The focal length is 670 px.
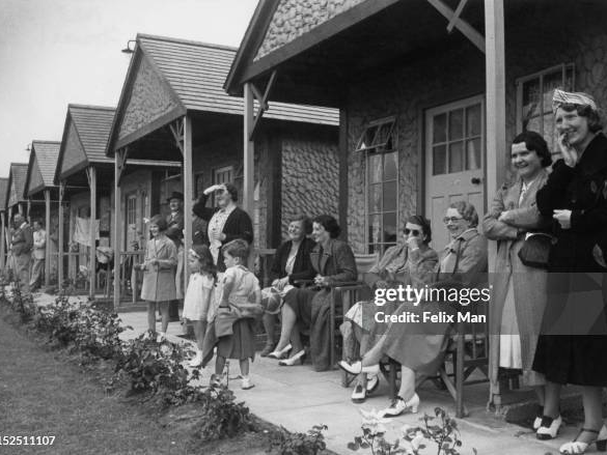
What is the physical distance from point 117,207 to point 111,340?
6.49 metres

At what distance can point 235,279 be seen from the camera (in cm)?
581

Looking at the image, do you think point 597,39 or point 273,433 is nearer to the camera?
point 273,433

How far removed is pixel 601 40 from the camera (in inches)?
218

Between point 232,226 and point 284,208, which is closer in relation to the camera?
point 232,226

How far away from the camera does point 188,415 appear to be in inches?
188

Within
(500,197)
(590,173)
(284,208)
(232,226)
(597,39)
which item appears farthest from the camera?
(284,208)

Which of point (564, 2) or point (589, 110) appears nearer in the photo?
point (589, 110)

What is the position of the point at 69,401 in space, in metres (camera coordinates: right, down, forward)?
(-1.91, 1.42, 5.41)

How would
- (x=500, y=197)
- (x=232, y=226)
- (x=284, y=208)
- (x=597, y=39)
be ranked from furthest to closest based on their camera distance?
(x=284, y=208) → (x=232, y=226) → (x=597, y=39) → (x=500, y=197)

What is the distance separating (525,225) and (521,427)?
4.34 feet

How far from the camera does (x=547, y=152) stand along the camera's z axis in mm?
4360

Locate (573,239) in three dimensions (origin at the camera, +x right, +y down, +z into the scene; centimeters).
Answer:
(154, 7, 380)

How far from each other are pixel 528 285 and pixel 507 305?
0.69 ft

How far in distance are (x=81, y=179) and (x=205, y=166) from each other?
6.64 meters

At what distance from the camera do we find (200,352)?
21.7 feet

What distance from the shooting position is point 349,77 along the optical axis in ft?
28.1

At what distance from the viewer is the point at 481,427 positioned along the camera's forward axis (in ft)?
14.2

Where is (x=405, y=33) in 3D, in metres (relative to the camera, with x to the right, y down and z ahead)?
(1.03, -1.96, 6.73)

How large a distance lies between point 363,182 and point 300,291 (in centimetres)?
239

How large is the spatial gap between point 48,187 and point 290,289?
1492 cm

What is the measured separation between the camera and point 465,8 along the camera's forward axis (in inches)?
210

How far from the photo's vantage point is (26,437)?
4.32m
